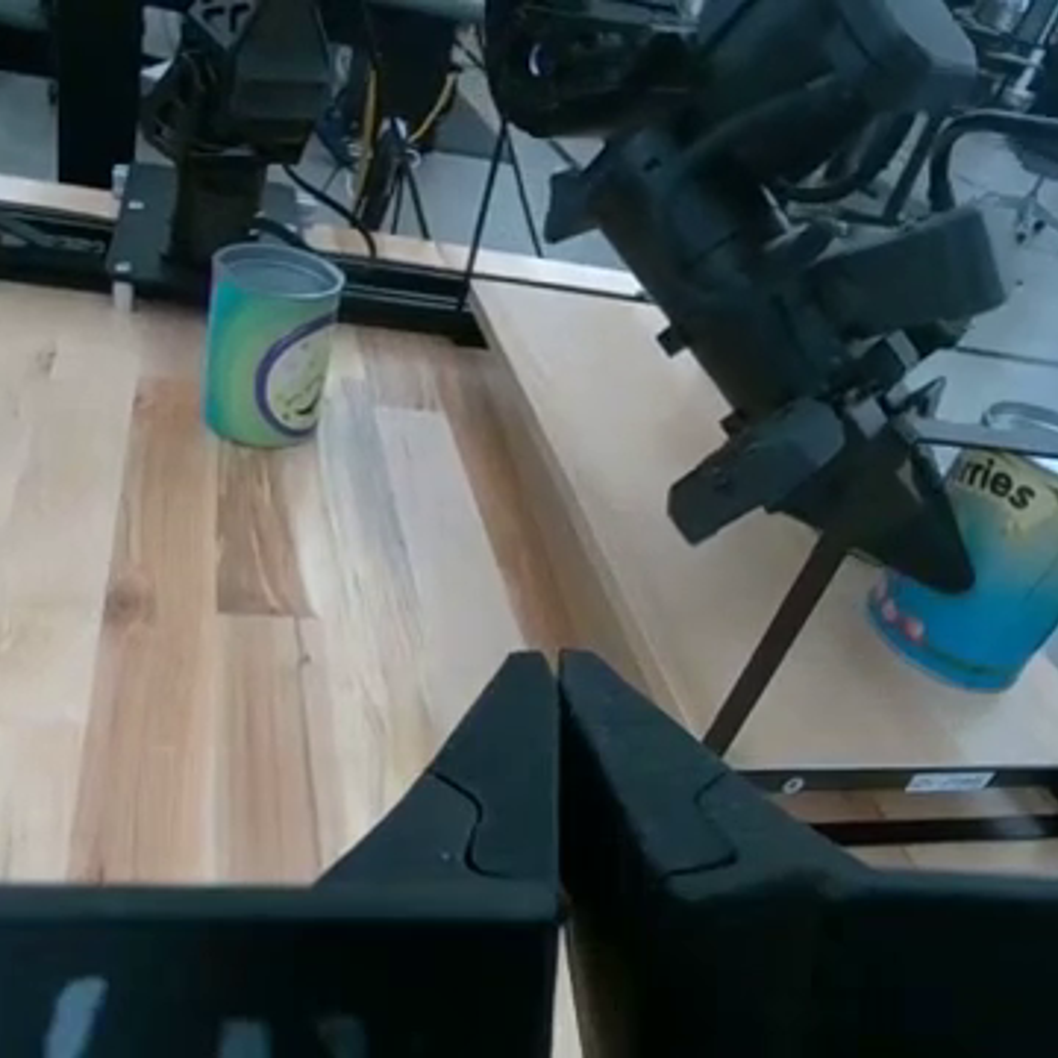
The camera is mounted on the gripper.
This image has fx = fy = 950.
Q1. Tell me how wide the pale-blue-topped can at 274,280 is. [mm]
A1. 61 mm

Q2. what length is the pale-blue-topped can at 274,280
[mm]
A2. 104 mm

